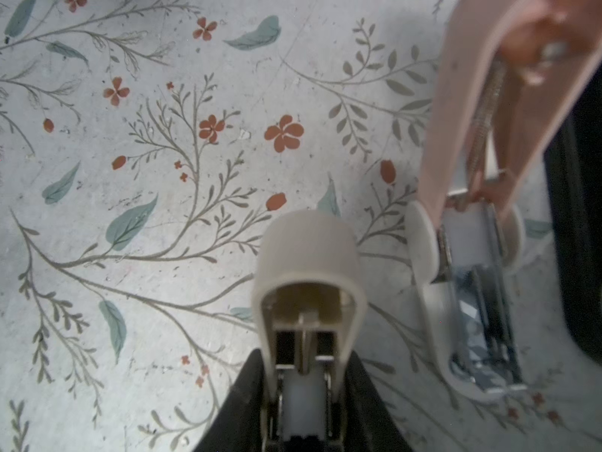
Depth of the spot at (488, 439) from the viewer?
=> 3.6 in
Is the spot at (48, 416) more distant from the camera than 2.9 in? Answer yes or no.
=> yes
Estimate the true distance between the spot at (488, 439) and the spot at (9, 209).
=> 9.4 in
